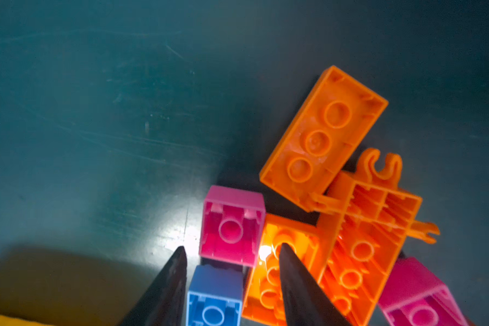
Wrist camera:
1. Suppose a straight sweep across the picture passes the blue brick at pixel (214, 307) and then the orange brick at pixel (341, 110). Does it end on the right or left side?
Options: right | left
right
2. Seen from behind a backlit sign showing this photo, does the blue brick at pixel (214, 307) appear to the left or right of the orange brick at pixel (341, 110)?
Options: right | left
right
